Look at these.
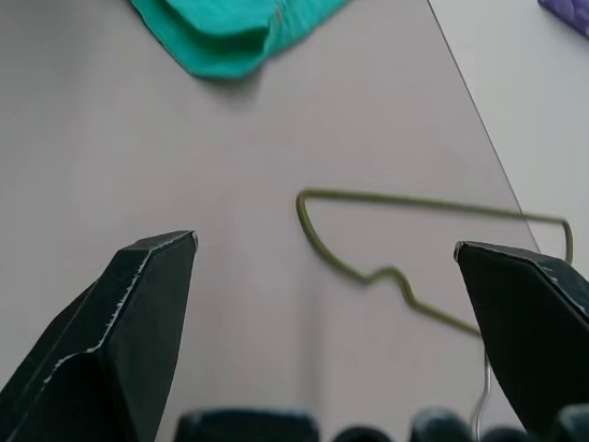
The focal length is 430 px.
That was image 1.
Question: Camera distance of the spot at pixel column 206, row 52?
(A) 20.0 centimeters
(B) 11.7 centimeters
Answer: (A) 20.0 centimeters

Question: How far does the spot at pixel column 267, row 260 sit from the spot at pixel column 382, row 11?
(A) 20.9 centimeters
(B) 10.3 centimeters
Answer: (A) 20.9 centimeters

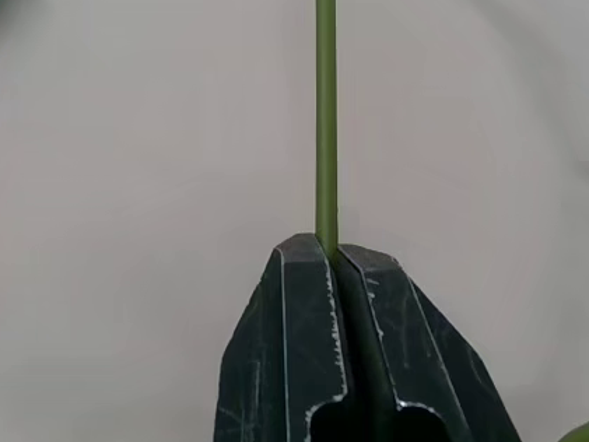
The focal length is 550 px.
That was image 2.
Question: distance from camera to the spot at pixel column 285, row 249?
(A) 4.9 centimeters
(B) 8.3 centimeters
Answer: (B) 8.3 centimeters

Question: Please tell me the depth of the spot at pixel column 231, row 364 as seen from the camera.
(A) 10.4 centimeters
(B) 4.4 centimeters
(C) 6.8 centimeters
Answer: (C) 6.8 centimeters

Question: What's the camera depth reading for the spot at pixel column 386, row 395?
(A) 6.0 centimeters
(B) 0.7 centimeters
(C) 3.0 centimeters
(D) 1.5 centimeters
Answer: (A) 6.0 centimeters

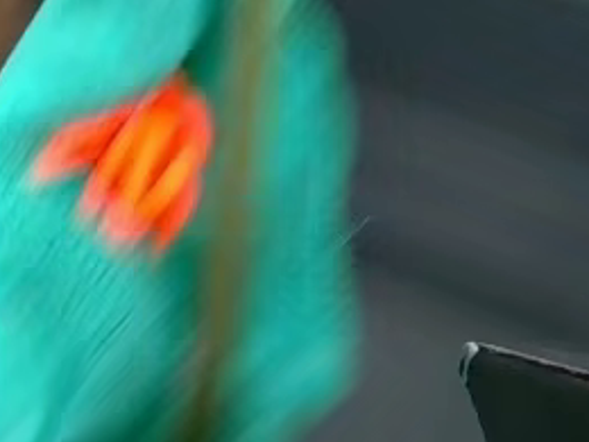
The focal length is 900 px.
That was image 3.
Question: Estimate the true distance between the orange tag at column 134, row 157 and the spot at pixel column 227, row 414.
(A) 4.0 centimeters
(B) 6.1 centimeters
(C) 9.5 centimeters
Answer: (A) 4.0 centimeters

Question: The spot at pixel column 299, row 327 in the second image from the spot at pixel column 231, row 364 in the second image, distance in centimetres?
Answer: 0.9 centimeters

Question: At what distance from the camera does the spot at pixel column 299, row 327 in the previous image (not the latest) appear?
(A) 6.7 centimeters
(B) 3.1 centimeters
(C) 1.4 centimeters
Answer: (A) 6.7 centimeters

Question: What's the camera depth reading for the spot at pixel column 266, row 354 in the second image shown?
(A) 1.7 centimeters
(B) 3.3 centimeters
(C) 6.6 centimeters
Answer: (C) 6.6 centimeters

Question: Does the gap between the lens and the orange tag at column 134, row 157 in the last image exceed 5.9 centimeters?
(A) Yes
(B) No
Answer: (A) Yes

